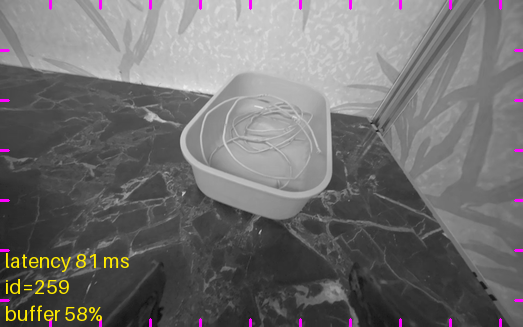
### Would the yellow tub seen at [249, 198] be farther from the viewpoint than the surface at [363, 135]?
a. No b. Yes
a.

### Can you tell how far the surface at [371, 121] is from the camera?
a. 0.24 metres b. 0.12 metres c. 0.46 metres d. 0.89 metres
c.

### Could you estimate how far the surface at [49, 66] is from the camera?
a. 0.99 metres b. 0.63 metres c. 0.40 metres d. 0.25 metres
c.

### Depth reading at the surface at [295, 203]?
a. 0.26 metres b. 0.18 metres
b.

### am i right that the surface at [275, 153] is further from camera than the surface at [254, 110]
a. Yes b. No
b.

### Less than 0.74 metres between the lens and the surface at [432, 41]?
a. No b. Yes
b.

